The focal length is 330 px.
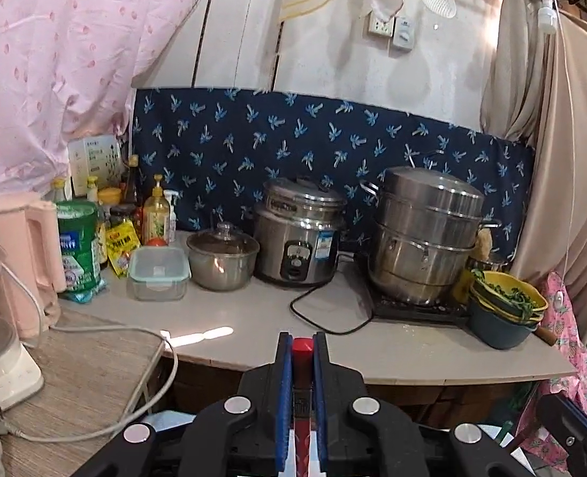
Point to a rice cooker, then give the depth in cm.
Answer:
(298, 242), 83.1 cm

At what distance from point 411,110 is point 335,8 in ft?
1.557

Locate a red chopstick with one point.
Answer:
[302, 449]

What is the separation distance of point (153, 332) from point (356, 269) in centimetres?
71.7

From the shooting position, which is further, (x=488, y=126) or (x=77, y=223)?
(x=488, y=126)

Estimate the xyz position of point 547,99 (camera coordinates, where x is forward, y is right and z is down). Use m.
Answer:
(0.850, 0.914, -0.521)

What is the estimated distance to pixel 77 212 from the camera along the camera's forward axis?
60.0 centimetres

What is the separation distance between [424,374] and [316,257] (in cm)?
40.4

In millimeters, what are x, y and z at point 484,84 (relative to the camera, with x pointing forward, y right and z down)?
(1059, 761, -634)

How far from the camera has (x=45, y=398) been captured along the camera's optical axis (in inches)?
13.56

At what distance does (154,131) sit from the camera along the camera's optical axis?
40.63 inches

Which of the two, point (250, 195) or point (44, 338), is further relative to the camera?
point (250, 195)

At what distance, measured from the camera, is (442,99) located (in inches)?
42.72

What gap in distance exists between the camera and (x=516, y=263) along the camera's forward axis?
99.9 cm

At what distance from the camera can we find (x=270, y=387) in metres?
0.085

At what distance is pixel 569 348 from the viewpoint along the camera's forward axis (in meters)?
0.736

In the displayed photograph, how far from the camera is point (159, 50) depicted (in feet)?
3.064

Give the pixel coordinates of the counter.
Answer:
(408,352)

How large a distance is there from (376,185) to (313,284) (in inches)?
16.37

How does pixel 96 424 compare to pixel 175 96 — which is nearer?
pixel 96 424
